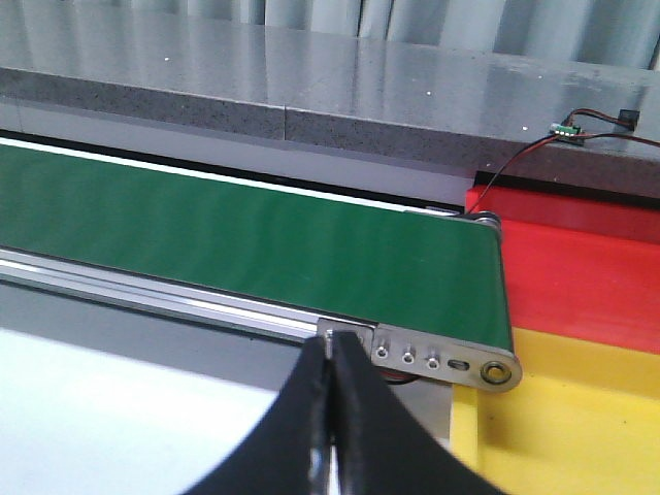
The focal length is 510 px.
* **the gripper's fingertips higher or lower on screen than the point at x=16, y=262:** lower
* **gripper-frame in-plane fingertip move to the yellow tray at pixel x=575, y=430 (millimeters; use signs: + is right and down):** 152, 156
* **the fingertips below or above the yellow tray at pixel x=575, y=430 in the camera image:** above
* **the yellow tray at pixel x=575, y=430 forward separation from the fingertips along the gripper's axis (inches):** 6.3
